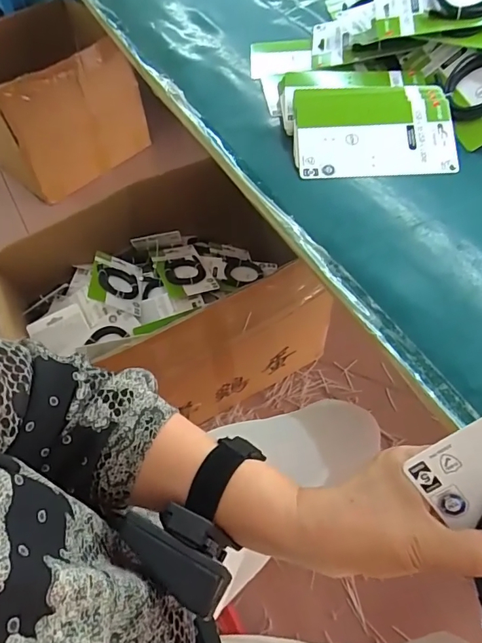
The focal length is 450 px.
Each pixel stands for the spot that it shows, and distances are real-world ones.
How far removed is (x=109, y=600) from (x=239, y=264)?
2.647 ft

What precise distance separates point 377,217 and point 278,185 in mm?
124

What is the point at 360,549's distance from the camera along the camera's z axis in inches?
9.45

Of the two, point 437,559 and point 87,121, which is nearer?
point 437,559

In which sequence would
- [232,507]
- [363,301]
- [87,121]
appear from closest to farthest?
[232,507], [363,301], [87,121]

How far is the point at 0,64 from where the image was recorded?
1545 mm

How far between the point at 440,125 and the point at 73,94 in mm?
1262

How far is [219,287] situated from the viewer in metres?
0.91

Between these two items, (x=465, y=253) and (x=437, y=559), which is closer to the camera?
(x=437, y=559)

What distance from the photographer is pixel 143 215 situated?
1.00 m

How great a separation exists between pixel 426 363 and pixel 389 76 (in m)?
0.43

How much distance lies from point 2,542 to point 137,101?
5.476 feet

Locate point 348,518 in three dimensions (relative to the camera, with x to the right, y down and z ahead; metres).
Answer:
(0.059, 0.108, 0.246)

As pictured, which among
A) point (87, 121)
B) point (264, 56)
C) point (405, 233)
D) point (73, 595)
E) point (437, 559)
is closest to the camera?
point (73, 595)

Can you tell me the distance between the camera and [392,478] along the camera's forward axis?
0.25 metres

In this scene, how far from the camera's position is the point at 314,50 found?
699 millimetres

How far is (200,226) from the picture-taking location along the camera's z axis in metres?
1.06

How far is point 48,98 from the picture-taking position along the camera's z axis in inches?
53.49

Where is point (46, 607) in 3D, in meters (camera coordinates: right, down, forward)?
(-0.086, 0.127, 0.201)

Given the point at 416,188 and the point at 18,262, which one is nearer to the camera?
the point at 416,188

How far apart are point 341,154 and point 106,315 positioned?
1.669ft

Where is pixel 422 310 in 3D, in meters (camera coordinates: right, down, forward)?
(0.170, -0.010, 0.424)

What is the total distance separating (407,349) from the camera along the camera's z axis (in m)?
0.40
